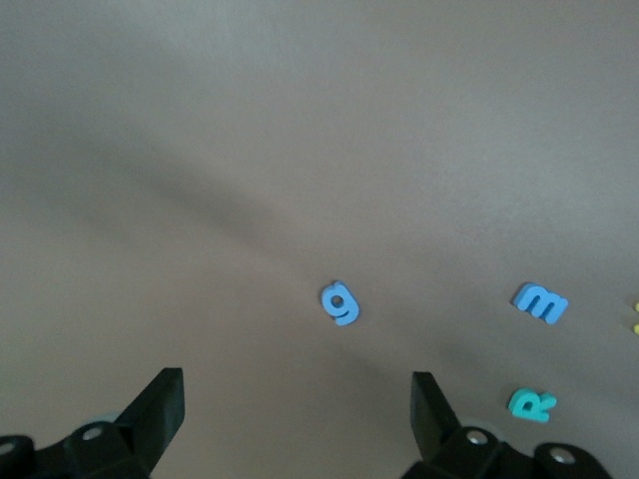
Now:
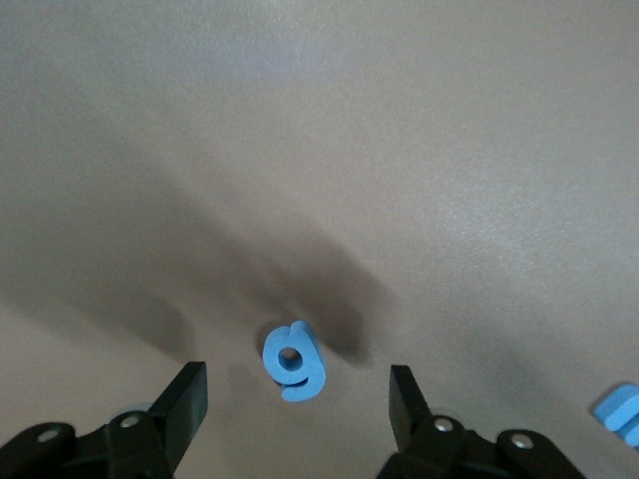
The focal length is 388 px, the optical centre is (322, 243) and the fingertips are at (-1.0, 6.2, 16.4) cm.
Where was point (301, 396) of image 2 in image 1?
[345, 322]
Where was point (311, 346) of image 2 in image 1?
[349, 294]
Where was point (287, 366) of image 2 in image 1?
[335, 306]
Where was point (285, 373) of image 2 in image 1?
[334, 310]
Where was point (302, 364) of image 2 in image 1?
[344, 304]
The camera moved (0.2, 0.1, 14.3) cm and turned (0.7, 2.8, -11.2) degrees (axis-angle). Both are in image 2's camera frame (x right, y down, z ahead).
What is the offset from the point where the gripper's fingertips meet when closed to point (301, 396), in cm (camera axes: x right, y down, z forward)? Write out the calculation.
In image 1: (345, 322)
Lens distortion: small
With the camera's turn undone = (345, 322) rotated by (-0.7, -2.8, 11.2) degrees = (310, 328)
Disparity in y = 328 - 396 = -68 px
Pixels from centre = 328 - 243 = 85 px
Depth = (focal length · move down - pixels from centre · move ahead) / disparity = (388 · 0.1 - 85 · 14.3) / (-68) = (38.8 - 1215.5) / (-68) = -1176.7 / (-68) = 17.3 cm
Right of the camera = (x - centre x) · depth / focal length = (301 - 322) · 17.3 / 388 = -0.9 cm
Down from the camera = (y - centre y) · depth / focal length = (396 - 243) · 17.3 / 388 = 6.8 cm
From the fingertips = (right, down, depth) - fingertips = (-0.9, 6.8, 17.3) - (-1.0, 6.2, 16.4) = (0.1, 0.6, 0.9) cm
Between the fingers? maybe
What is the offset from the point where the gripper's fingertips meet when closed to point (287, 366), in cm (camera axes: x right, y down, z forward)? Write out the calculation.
In image 1: (335, 306)
Lens distortion: small
With the camera's turn undone = (335, 306) rotated by (-0.7, -2.8, 11.2) degrees = (303, 310)
Disparity in y = 310 - 366 = -56 px
Pixels from centre = 310 - 243 = 67 px
Depth = (focal length · move down - pixels from centre · move ahead) / disparity = (388 · 0.1 - 67 · 14.3) / (-56) = (38.8 - 958.1) / (-56) = -919.3 / (-56) = 16.4 cm
Right of the camera = (x - centre x) · depth / focal length = (287 - 322) · 16.4 / 388 = -1.5 cm
Down from the camera = (y - centre y) · depth / focal length = (366 - 243) · 16.4 / 388 = 5.2 cm
From the fingertips = (right, down, depth) - fingertips = (-1.5, 5.2, 16.4) - (-1.0, 6.2, 16.4) = (-0.5, -1.0, 0.0) cm
Between the fingers? maybe
